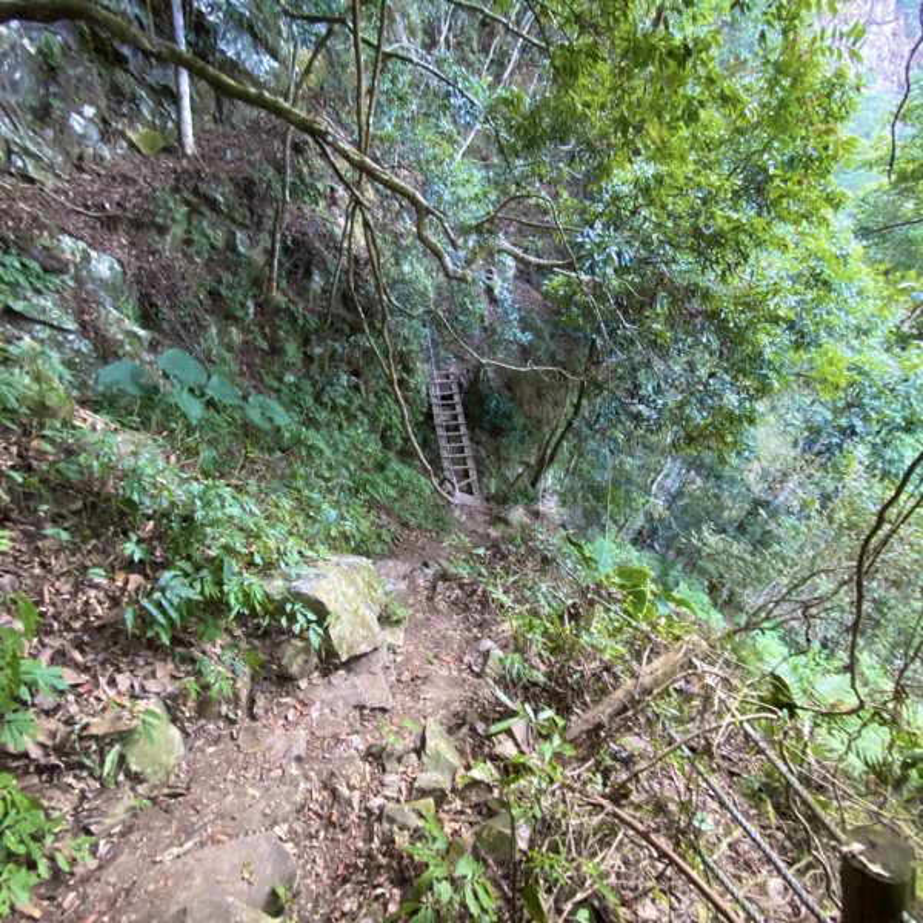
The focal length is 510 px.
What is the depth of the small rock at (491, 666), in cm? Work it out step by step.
Edge pixels: (497, 648), (489, 680)
Actual span ≈ 22.2 cm
Span in the image = √((497 - 489)² + (680 - 648)²) = 33 px
Distance = focal length · actual span / span in the image = 510 · 22.2 / 33 = 343.1 cm
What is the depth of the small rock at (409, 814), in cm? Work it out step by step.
Edge pixels: (383, 820), (435, 812)
Actual span ≈ 23.3 cm
Span in the image = √((435 - 383)² + (820 - 812)²) = 53 px
Distance = focal length · actual span / span in the image = 510 · 23.3 / 53 = 224.2 cm
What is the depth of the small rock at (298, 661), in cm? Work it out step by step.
Edge pixels: (272, 659), (318, 659)
Actual span ≈ 25.3 cm
Span in the image = 318 - 272 = 46 px
Distance = focal length · actual span / span in the image = 510 · 25.3 / 46 = 280.5 cm
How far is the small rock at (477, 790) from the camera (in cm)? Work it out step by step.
Edge pixels: (457, 791), (493, 791)
Actual span ≈ 17.5 cm
Span in the image = 493 - 457 = 36 px
Distance = focal length · actual span / span in the image = 510 · 17.5 / 36 = 247.9 cm
